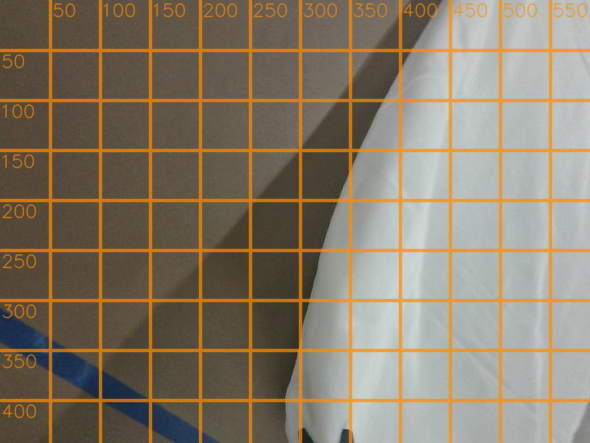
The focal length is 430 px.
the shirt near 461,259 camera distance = 10.7 inches
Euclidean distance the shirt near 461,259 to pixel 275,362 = 5.4 inches
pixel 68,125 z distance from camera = 6.3 inches
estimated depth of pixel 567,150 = 12.9 inches
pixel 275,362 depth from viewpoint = 8.4 inches
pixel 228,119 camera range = 7.5 inches
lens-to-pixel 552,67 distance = 12.1 inches
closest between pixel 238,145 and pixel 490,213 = pixel 238,145
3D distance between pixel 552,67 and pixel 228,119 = 10.0 inches
